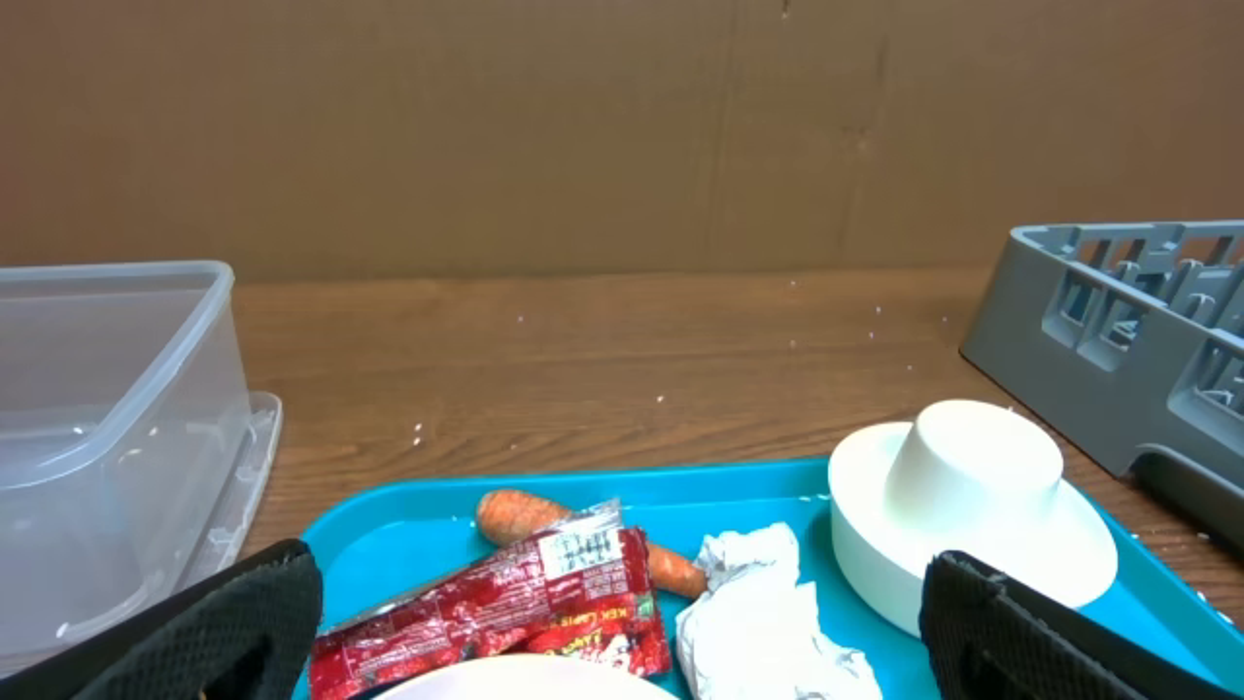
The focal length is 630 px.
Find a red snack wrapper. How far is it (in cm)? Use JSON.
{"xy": [551, 599], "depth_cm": 26.4}
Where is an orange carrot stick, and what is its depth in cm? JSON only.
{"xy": [516, 514], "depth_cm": 30.3}
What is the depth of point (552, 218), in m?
0.596
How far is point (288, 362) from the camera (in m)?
0.472
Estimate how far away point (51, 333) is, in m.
0.357
